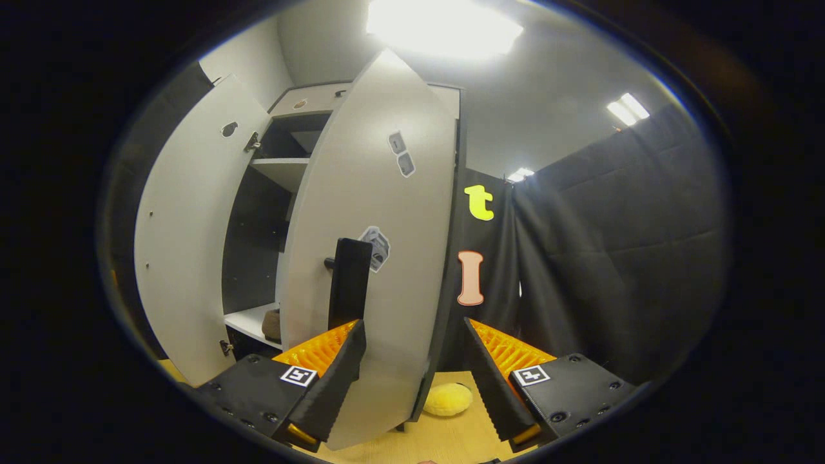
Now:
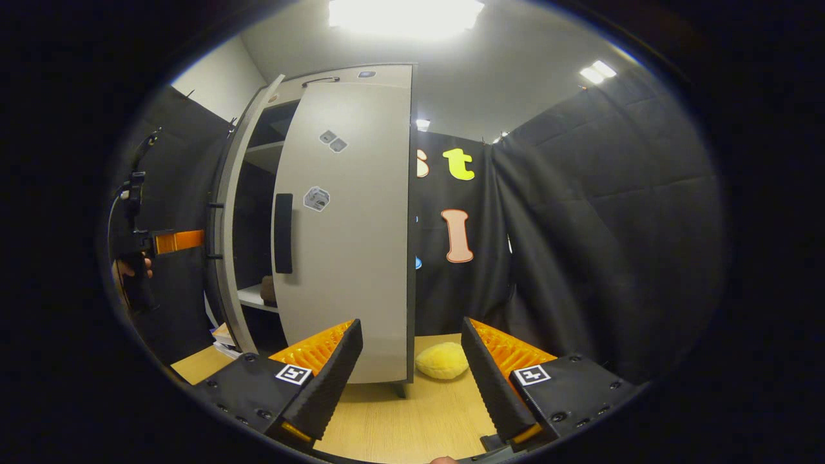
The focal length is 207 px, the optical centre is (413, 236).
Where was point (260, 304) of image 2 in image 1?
[260, 337]
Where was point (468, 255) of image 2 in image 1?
[478, 298]
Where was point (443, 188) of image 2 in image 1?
[462, 226]
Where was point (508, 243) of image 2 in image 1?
[519, 289]
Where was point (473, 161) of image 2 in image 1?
[493, 200]
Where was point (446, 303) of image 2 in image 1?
[449, 344]
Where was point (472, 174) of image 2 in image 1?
[491, 214]
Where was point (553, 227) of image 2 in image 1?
[568, 277]
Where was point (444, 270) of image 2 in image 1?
[451, 311]
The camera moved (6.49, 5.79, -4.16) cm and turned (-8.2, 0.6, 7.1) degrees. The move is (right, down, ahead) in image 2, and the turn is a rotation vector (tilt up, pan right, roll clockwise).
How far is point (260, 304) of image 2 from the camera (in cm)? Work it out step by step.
Match in image 1: (260, 337)
Lens distortion: too large to triangulate
Depth: about 38.1 cm
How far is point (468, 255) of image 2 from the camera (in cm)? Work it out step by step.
Match in image 1: (478, 298)
Lens distortion: too large to triangulate
Depth: about 109.5 cm
